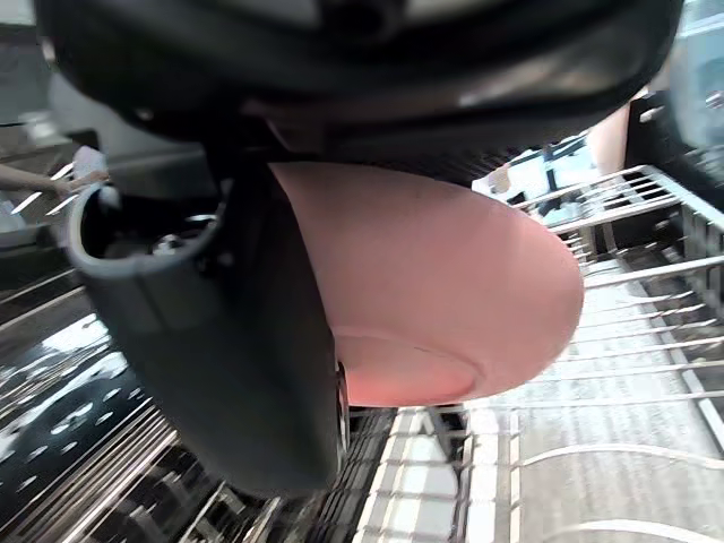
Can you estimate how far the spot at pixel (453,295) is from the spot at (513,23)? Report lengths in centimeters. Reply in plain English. About 6.2 cm apart.
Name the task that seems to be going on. Loading or unloading a dishwasher
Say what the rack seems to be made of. The rack seems to be made of metal wire, possibly with a coating.
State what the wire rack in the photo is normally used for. It is normally used to hold dishes while they are being washed.
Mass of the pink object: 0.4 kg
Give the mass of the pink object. 0.4 kg
